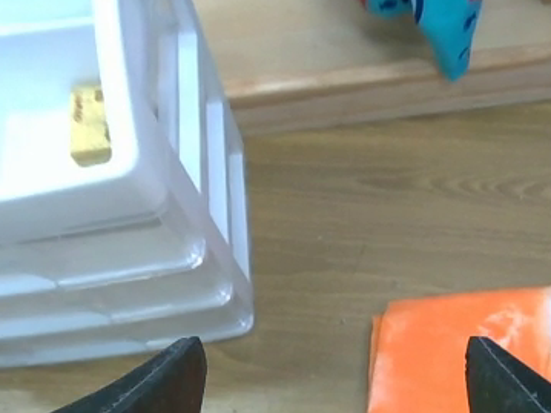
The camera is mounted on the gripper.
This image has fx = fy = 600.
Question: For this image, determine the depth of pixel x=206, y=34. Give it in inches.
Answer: about 22.3in

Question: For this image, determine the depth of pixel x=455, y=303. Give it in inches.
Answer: about 15.3in

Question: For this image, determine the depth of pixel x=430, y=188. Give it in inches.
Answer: about 18.4in

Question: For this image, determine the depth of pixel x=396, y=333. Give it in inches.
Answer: about 15.0in

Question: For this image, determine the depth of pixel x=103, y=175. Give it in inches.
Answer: about 9.4in

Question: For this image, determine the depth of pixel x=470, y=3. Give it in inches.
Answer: about 15.8in

